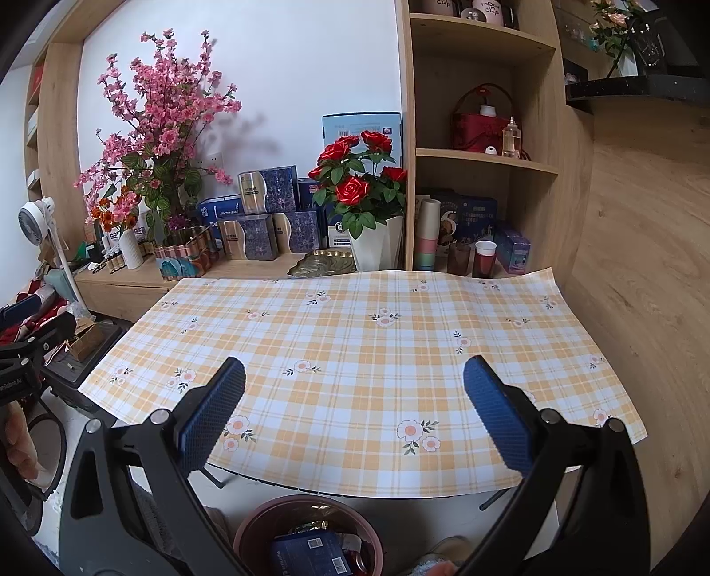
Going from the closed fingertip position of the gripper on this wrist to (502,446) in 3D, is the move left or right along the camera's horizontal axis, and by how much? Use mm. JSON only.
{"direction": "right", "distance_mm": 48}

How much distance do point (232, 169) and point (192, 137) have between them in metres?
0.255

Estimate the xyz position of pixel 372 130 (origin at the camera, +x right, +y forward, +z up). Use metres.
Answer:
(0.057, 0.825, 0.523)

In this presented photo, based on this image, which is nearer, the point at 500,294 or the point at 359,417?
the point at 359,417

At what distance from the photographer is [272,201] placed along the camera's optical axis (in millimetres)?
908

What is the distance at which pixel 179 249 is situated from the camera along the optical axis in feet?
2.685

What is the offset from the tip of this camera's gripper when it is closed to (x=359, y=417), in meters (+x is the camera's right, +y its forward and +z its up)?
(0.005, 0.257, -0.168)

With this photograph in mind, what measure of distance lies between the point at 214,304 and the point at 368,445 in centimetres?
55.2

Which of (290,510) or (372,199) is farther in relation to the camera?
(372,199)

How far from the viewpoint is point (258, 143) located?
0.963 meters

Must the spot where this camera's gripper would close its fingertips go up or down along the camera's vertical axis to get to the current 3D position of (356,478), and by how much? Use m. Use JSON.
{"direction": "down", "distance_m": 0.221}

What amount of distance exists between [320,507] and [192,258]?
33.96 inches

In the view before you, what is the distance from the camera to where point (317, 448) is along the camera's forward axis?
33.8 cm

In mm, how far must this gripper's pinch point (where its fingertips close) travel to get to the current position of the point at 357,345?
411

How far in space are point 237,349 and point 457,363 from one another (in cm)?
44.0

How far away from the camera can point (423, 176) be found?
923 mm

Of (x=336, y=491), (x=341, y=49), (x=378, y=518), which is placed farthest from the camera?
(x=341, y=49)

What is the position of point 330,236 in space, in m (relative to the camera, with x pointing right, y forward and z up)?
(-0.095, 1.017, 0.178)

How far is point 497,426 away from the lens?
0.076 m

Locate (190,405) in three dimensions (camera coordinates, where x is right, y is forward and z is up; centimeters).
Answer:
(-5.5, 7.2, -4.0)

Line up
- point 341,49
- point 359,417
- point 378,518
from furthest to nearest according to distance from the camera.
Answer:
point 341,49 > point 378,518 > point 359,417

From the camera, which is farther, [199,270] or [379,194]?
[199,270]

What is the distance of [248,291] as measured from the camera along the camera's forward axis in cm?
73.0

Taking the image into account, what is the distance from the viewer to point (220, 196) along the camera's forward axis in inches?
42.65

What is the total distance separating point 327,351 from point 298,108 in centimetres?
89.5

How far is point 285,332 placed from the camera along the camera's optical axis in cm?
57.4

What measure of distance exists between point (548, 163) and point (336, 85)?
0.772 metres
